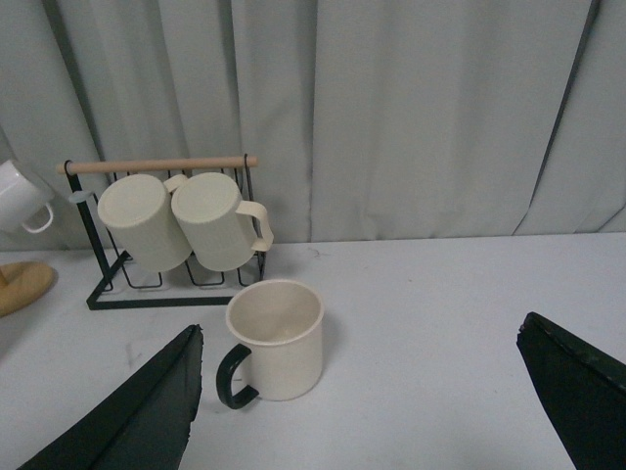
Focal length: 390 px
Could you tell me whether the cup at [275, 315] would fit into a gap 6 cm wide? no
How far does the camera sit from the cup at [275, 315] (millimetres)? Somewhere near 436 mm.
